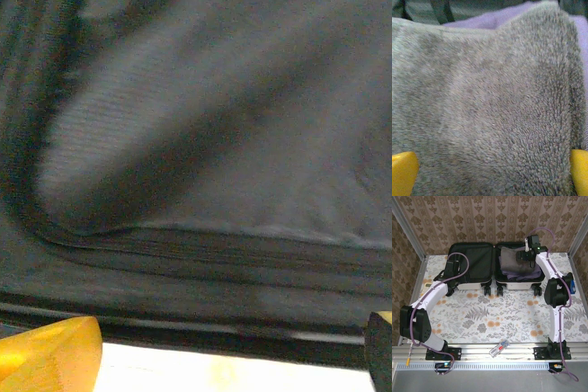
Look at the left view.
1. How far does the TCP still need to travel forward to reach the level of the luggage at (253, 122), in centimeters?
about 12.3 centimeters
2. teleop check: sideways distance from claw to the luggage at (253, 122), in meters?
right 0.011 meters
